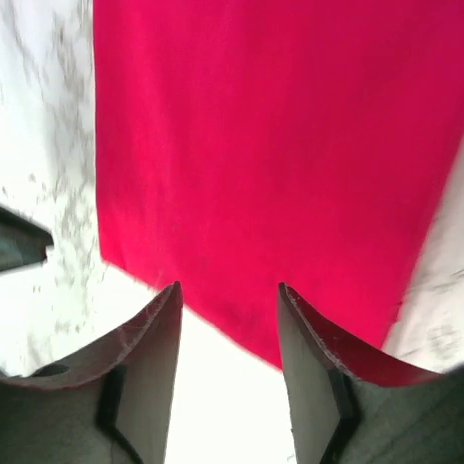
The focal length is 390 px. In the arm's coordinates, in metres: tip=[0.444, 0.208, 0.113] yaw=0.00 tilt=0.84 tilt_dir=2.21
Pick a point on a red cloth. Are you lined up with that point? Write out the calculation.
Red cloth: pixel (295, 150)
Where the gripper would land if it went straight down: (311, 250)
Error right in the picture ~ -0.009 m
Error up in the picture ~ 0.054 m
Picture right, in the arm's axes = (cos(yaw), sin(yaw)) = (cos(0.00), sin(0.00)) = (1.000, 0.000)
Picture up, in the arm's axes = (-sin(yaw), cos(yaw)) = (0.000, 1.000)
Move = error right * picture right + error up * picture up = -0.009 * (1.000, 0.000) + 0.054 * (0.000, 1.000) = (-0.009, 0.054) m
New position = tip + move = (0.444, 0.208) + (-0.009, 0.054) = (0.435, 0.262) m
Length of the move = sqrt((-0.009)**2 + 0.054**2) = 0.055 m
Lined up (within 0.02 m)? 0.055 >= 0.02, so no
